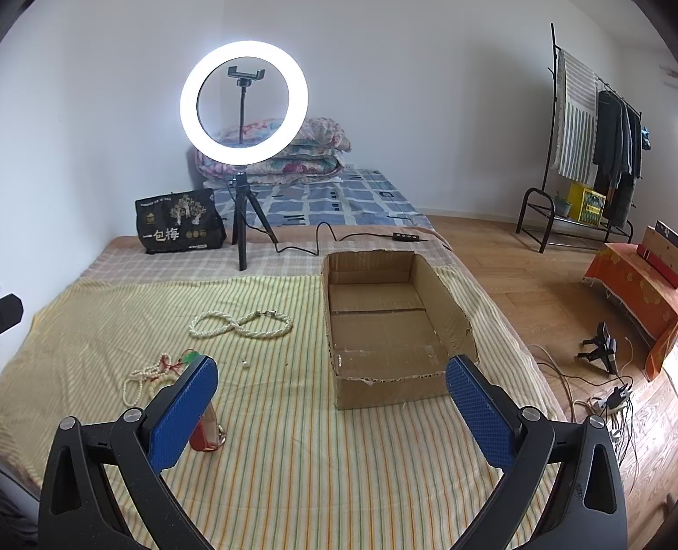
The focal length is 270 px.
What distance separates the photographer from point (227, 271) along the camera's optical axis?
52.8 cm

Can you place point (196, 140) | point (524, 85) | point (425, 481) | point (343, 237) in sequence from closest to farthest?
point (425, 481) < point (196, 140) < point (343, 237) < point (524, 85)

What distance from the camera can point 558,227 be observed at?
177.2 cm

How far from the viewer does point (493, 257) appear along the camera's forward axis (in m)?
1.345

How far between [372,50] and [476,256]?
1406 mm

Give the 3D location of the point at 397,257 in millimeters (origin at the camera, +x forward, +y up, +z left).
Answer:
(472, 31, -102)

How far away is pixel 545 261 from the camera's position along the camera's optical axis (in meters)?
1.339

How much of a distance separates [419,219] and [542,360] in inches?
26.12

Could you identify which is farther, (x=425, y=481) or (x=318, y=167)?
(x=318, y=167)

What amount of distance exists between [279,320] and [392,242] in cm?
36.5

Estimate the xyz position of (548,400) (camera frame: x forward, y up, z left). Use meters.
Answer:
(0.267, -0.175, -0.297)

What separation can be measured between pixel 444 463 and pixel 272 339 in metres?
0.274

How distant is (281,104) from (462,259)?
140.7 centimetres

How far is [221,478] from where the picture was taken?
19.5cm

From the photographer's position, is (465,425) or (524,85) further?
(524,85)

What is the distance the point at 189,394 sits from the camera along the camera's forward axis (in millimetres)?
76

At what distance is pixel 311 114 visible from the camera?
4.890 feet

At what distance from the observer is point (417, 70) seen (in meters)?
1.329

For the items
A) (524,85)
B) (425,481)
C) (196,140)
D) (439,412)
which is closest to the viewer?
(425,481)

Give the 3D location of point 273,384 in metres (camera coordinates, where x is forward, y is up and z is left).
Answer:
(0.305, -0.133, 0.079)

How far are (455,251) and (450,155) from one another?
2.497 ft

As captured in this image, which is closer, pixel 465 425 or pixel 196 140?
pixel 465 425

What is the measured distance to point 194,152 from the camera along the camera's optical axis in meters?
1.145
